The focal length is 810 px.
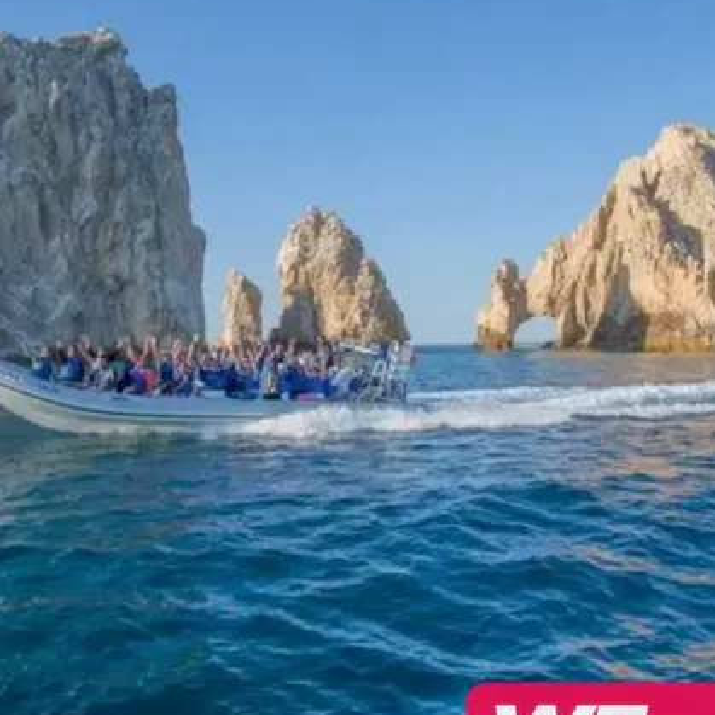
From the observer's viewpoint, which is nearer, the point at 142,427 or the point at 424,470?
the point at 424,470

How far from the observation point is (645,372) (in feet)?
164

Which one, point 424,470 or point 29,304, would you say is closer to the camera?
point 424,470

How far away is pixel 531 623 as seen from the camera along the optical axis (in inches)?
309

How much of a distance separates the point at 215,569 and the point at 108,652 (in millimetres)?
2694

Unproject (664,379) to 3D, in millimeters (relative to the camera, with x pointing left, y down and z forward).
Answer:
(-15703, 1164, 42308)

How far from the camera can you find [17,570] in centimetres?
990

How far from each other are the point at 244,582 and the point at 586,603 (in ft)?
12.5

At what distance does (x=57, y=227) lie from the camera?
233 ft

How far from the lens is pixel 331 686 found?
21.5ft

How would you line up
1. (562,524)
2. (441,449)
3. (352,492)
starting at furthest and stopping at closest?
1. (441,449)
2. (352,492)
3. (562,524)

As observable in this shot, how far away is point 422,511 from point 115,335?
62820 mm

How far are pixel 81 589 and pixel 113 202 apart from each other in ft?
225

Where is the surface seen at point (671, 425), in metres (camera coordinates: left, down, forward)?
(-8.91, 1.96, 23.47)

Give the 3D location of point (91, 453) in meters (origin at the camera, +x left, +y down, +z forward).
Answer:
(6.34, 2.28, 18.99)

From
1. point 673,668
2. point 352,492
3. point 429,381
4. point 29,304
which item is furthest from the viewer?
point 29,304

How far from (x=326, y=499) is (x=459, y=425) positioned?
10.3 m

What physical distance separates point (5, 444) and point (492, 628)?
54.9ft

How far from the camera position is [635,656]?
7.10 meters

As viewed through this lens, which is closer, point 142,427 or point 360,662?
point 360,662

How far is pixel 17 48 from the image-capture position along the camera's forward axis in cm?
7313

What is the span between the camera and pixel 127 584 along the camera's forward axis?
9.30 m

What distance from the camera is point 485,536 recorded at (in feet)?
37.6
